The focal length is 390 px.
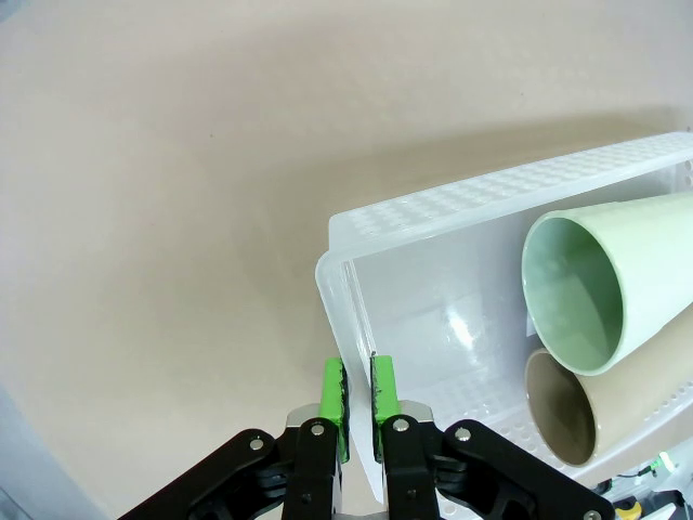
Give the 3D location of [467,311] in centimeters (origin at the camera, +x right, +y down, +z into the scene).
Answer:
(7.8, 3.0, 24.4)

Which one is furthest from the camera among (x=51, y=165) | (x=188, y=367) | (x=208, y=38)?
(x=188, y=367)

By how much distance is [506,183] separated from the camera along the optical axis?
16.2 centimetres

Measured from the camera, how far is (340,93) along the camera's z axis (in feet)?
0.66

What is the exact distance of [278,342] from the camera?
0.865ft

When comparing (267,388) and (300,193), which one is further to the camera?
(267,388)

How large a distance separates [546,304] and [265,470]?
0.18 meters

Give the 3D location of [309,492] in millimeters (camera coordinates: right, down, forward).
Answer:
(-8, 51, 77)

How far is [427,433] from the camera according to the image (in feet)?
0.33

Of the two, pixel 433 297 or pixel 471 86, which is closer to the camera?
pixel 471 86

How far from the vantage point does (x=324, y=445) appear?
0.09 m

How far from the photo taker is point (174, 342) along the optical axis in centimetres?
26.4

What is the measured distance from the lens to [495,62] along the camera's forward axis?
7.65 inches

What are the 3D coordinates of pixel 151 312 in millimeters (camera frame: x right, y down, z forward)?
(-138, 33, 253)

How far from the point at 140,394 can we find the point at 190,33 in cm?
27.4

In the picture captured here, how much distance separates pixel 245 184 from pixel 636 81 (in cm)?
27.0

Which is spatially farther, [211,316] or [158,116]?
[211,316]

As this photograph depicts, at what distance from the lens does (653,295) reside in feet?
0.46

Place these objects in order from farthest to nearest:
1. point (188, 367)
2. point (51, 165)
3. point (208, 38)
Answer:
point (188, 367), point (51, 165), point (208, 38)

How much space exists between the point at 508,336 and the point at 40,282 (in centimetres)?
35.4

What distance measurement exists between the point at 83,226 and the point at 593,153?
1.073 ft

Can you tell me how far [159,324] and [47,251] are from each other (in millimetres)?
107

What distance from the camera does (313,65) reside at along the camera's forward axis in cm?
19.5
